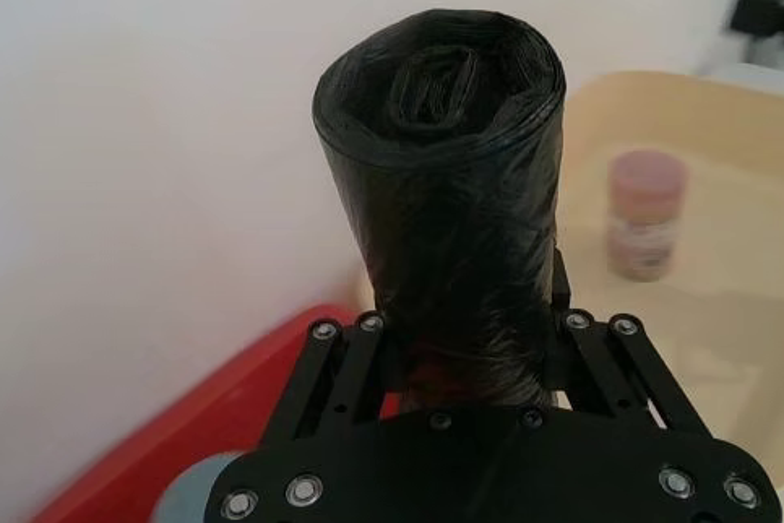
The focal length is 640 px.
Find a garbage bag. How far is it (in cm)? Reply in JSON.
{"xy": [453, 207], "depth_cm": 11.1}
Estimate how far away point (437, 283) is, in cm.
12.8
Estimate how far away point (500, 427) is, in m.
0.115
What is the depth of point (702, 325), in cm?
42.7
